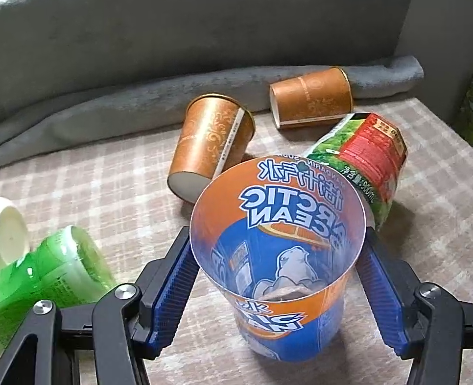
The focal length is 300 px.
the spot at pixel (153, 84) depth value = 32.9 centimeters.
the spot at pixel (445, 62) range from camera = 45.0 centimeters.
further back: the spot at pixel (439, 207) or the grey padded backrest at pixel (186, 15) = The grey padded backrest at pixel (186, 15).
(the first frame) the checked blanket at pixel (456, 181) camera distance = 27.7 centimeters.
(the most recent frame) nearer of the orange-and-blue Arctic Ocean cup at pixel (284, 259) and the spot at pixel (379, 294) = The spot at pixel (379, 294).
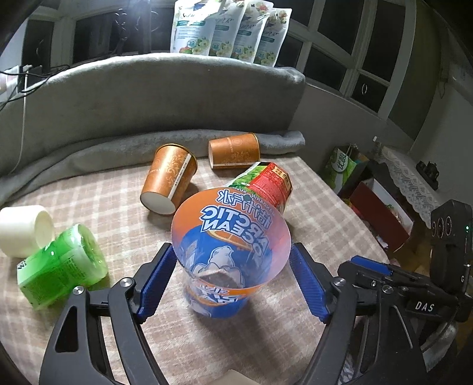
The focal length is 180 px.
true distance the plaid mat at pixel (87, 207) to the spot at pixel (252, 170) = 25.8 centimeters.
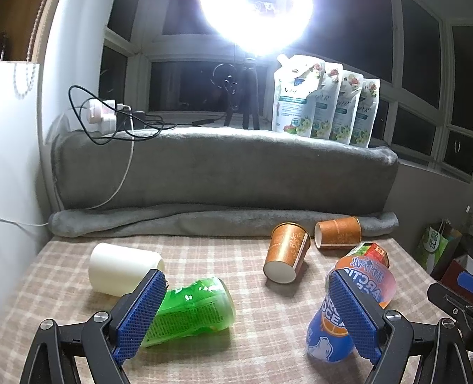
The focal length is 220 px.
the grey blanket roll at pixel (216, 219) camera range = 41.6 centimeters.
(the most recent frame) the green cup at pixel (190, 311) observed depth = 20.0 centimeters.
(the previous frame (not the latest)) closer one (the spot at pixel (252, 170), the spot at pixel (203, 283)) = The spot at pixel (203, 283).
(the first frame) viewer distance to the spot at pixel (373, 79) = 36.6 centimeters.
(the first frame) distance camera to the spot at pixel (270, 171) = 13.1 centimeters.
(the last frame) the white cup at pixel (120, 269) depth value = 23.3 centimeters.
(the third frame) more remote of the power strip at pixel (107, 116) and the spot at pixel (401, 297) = The power strip at pixel (107, 116).
